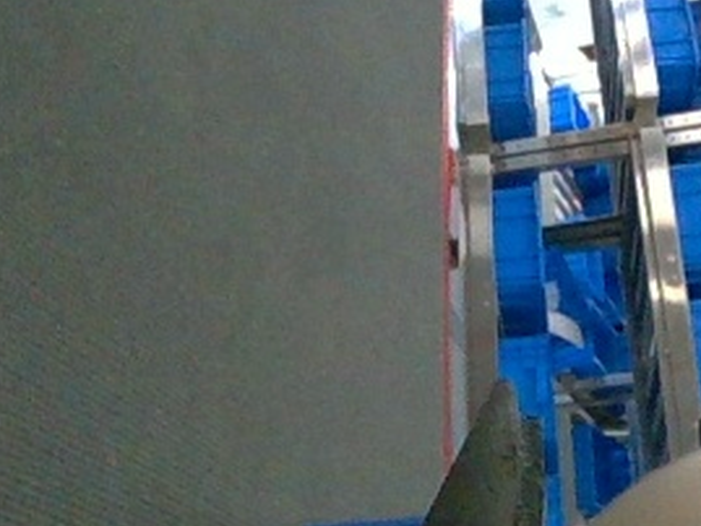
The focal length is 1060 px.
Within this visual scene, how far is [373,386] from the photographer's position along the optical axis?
59.6 centimetres

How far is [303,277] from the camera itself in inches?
19.97

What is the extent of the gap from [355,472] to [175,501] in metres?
0.192

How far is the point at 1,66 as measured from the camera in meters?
0.297

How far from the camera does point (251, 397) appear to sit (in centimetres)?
43.5

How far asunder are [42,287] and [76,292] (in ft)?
0.053

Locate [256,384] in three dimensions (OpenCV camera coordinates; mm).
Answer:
(-36, 48, 442)

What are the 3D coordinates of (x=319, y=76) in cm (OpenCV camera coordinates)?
(-1.6, -10.1, 56.3)

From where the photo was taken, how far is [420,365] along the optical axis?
701 millimetres

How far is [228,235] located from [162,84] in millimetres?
70

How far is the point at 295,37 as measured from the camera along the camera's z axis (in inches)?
21.11

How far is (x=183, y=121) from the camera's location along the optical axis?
1.318 ft

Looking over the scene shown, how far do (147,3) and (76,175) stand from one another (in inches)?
3.42

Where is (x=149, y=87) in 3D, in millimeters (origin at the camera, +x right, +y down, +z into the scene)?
(-70, -63, 379)

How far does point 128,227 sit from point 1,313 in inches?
2.86

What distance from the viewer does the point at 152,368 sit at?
0.361 metres

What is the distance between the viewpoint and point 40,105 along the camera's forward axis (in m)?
0.313
